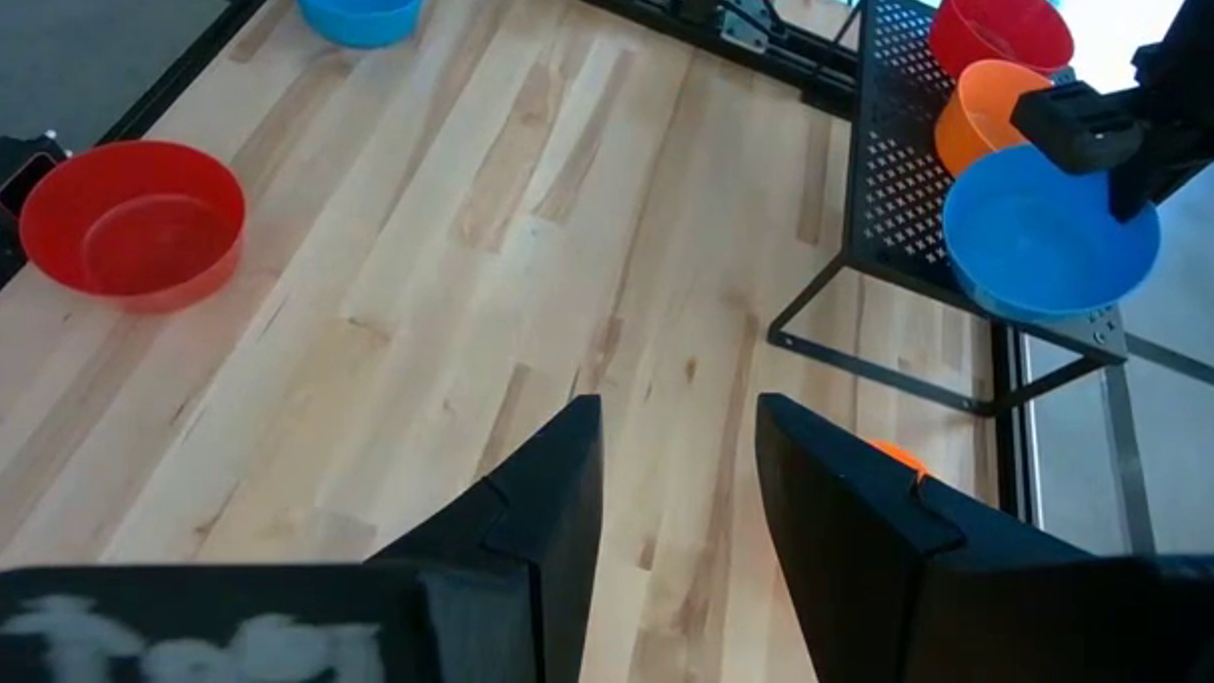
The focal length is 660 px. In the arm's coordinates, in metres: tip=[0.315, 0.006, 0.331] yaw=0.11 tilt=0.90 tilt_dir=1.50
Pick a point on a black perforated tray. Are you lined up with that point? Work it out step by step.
Black perforated tray: at (900, 181)
Spot straight below the gripper: (527, 622)
Error right in the image ≈ 0.236 m
Error up in the image ≈ 0.284 m
Image right, in the arm's axes = (cos(yaw), sin(yaw)) = (cos(0.11), sin(0.11)) = (0.994, 0.110)
Image up, in the arm's axes = (-sin(yaw), cos(yaw)) = (-0.110, 0.994)
Move = error right × image right + error up × image up = 0.236 × (0.994, 0.110) + 0.284 × (-0.110, 0.994) = (0.203, 0.308) m
New position = tip + move = (0.315, 0.006) + (0.203, 0.308) = (0.518, 0.314) m
Distance to move = √(0.203² + 0.308²) = 0.369 m
Lined up (within 0.02 m)? 0.369 ≥ 0.02, so no
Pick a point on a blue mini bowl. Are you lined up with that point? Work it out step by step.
Blue mini bowl: at (1050, 261)
Spot straight below the gripper: (527, 622)
Error right in the image ≈ 0.315 m
Error up in the image ≈ 0.210 m
Image right, in the arm's axes = (cos(yaw), sin(yaw)) = (cos(0.11), sin(0.11)) = (0.994, 0.110)
Image up, in the arm's axes = (-sin(yaw), cos(yaw)) = (-0.110, 0.994)
Move = error right × image right + error up × image up = 0.315 × (0.994, 0.110) + 0.210 × (-0.110, 0.994) = (0.290, 0.243) m
New position = tip + move = (0.315, 0.006) + (0.290, 0.243) = (0.605, 0.249) m
Distance to move = √(0.290² + 0.243²) = 0.378 m
Lined up (within 0.02 m)? 0.378 ≥ 0.02, so no
